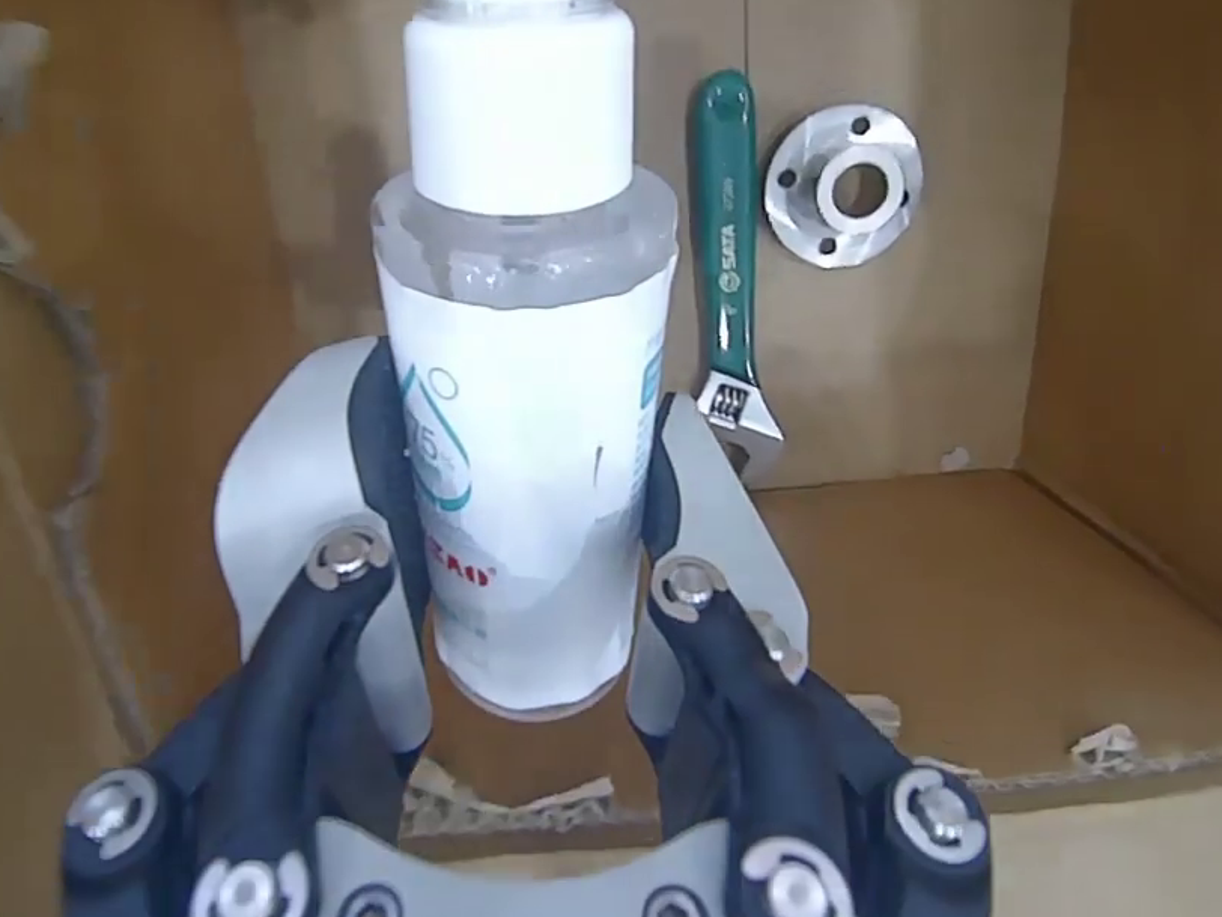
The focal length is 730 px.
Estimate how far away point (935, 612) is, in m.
0.222
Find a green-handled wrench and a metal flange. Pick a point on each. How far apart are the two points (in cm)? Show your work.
Green-handled wrench: at (726, 247), depth ≈ 26.7 cm
Metal flange: at (843, 191), depth ≈ 25.9 cm
Offset in the image plane ≈ 4.5 cm
Depth offset = 26.7 - 25.9 = 0.8 cm
Straight-line distance = √(offset in the image plane² + depth offset²) = √(4.5² + 0.8²) = 4.6 cm
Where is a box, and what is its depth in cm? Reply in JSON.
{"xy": [1221, 110], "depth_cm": 18.1}
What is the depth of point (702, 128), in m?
0.256
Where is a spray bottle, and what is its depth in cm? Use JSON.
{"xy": [516, 333], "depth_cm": 8.7}
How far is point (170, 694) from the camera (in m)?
0.179
